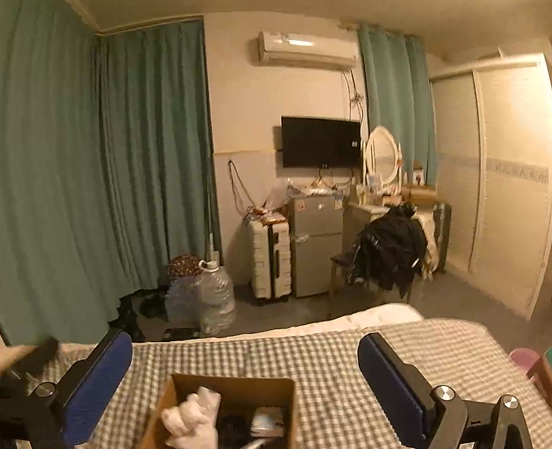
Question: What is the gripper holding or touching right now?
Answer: The gripper isn't holding anything; its jaws are open and empty.

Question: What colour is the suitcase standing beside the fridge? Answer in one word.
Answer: White

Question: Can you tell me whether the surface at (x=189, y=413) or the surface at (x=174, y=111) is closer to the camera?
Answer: surface at (x=189, y=413)

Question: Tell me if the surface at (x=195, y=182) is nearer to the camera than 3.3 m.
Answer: yes

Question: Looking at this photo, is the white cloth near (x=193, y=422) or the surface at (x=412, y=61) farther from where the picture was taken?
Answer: surface at (x=412, y=61)

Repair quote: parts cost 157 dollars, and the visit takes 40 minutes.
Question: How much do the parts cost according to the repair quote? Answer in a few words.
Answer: 157 dollars

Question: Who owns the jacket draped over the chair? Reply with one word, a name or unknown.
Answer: Unknown

